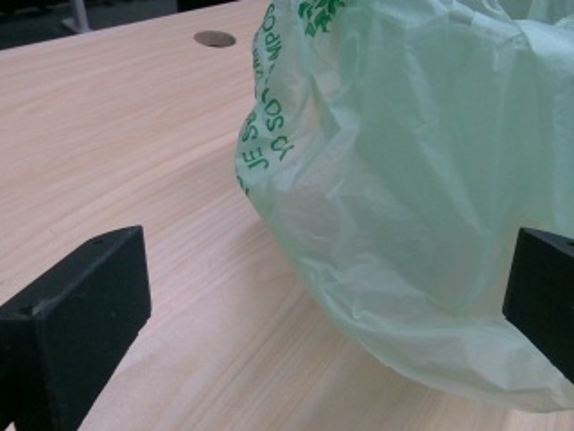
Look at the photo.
* **viewer distance to the pale green plastic bag located at (452, 180):** 12.8 centimetres
* **distance point (408, 288) to the pale green plastic bag located at (452, 180):** 4.7 centimetres
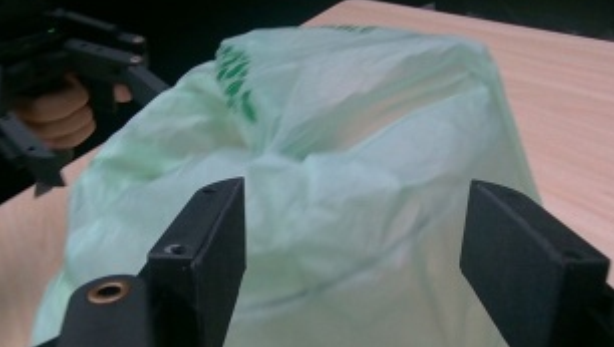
* **viewer distance to point (534, 47):** 43.7 centimetres
* **distance point (552, 57) to point (534, 47):** 2.8 centimetres
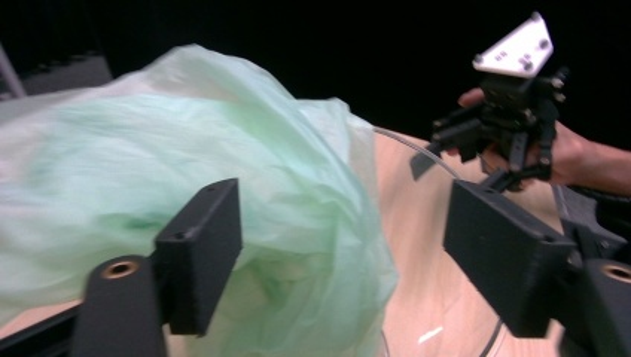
* **viewer distance to the bag located at (185, 149):** 13.2 centimetres
* **distance point (424, 188) to the bag located at (185, 149):** 34.0 centimetres
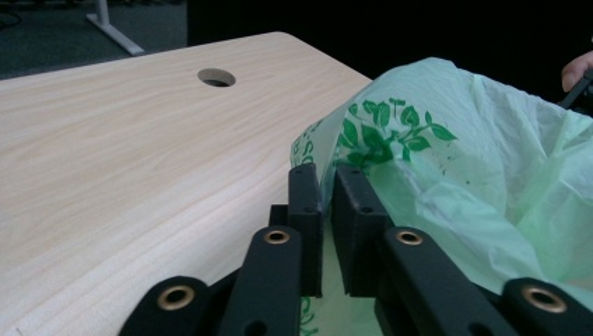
* **viewer distance to point (315, 80):** 47.9 centimetres
* **distance the bag located at (490, 174) to point (245, 249):** 17.1 centimetres
